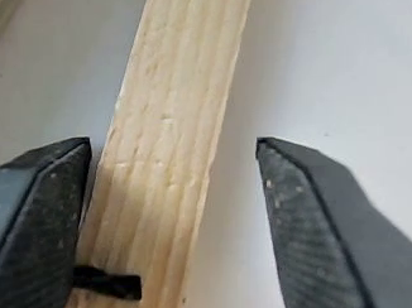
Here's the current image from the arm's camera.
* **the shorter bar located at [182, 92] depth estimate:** 9.7 cm
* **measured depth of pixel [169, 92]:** 9.7 cm
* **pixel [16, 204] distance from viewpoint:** 6.5 cm
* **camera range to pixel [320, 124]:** 11.6 cm
